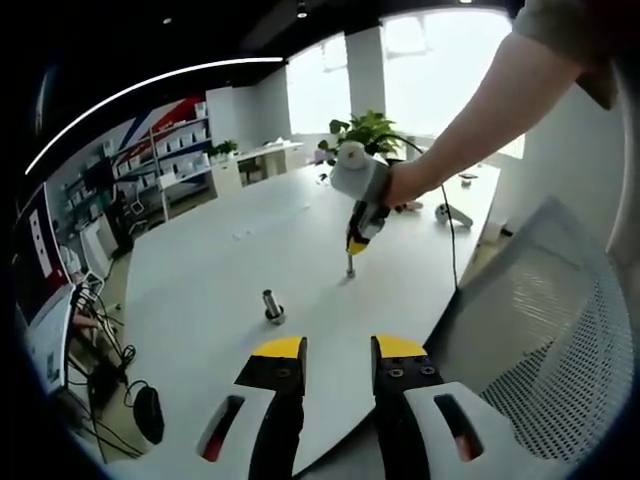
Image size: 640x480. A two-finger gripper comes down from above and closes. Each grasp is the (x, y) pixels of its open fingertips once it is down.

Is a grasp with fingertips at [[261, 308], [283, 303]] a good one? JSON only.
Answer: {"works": true}

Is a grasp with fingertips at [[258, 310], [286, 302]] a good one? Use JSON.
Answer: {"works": true}

